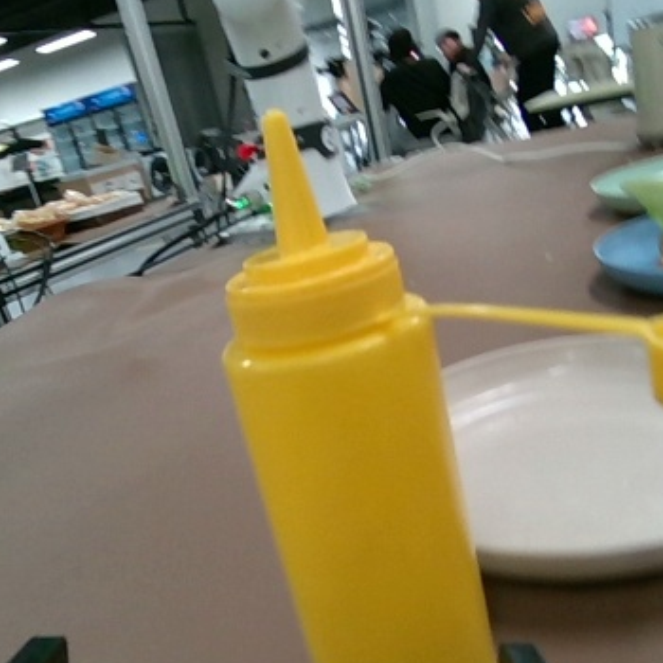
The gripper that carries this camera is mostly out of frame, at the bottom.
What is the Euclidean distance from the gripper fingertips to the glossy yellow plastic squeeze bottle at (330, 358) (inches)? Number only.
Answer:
3
